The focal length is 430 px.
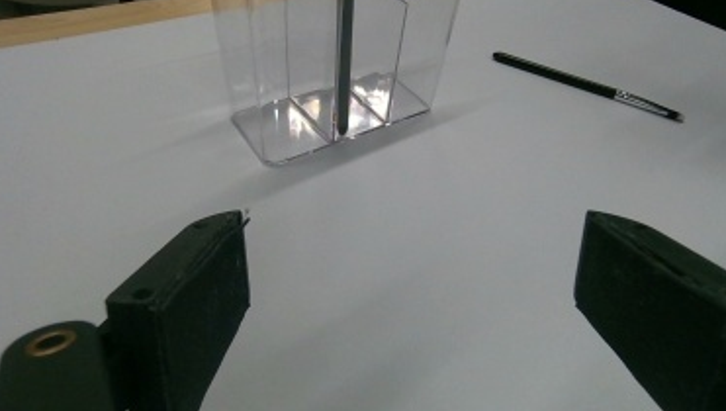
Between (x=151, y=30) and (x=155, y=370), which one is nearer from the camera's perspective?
(x=155, y=370)

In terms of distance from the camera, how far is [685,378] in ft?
0.220

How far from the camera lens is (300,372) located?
0.546 feet

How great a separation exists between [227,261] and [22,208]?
188 millimetres

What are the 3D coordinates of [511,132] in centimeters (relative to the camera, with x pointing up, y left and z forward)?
(5.0, -10.2, 29.1)

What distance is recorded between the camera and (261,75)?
20.1 centimetres

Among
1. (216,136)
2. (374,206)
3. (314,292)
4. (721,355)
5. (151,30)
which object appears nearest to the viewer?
(721,355)

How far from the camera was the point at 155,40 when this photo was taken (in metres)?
0.329

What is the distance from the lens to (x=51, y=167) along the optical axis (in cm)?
22.9

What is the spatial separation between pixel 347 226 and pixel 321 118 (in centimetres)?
6.5

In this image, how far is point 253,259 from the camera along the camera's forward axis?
20.1 cm

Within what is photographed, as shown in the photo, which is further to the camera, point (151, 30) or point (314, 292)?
point (151, 30)

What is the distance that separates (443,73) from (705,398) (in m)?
0.305

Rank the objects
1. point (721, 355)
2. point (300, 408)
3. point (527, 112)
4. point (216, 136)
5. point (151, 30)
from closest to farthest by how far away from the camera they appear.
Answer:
point (721, 355) → point (300, 408) → point (216, 136) → point (527, 112) → point (151, 30)

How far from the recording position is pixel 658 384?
0.239ft

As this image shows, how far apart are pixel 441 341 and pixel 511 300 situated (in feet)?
0.139

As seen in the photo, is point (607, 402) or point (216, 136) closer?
point (607, 402)

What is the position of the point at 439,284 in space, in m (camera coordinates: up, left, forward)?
(-0.038, -0.036, 0.201)

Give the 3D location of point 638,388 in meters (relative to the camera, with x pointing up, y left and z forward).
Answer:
(-0.077, -0.115, 0.175)

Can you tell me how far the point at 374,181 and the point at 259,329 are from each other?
0.107 m

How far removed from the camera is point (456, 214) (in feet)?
0.766

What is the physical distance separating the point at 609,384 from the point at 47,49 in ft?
1.314

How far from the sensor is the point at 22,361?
0.058 meters
